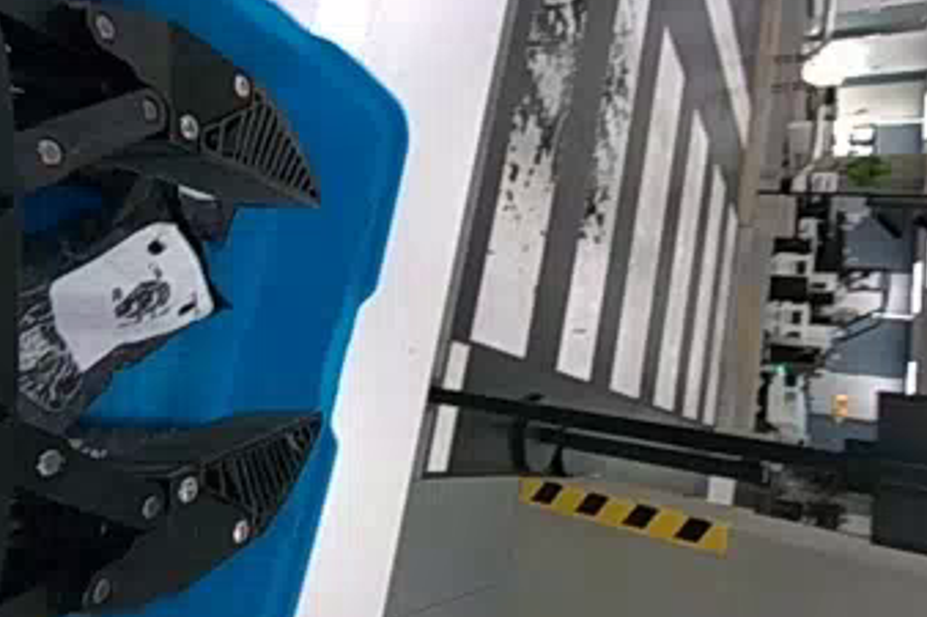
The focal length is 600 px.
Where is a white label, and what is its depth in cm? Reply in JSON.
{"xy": [133, 294], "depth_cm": 26.8}
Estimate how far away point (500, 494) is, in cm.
220.1
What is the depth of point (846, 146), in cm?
972.7
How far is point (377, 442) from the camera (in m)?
0.473
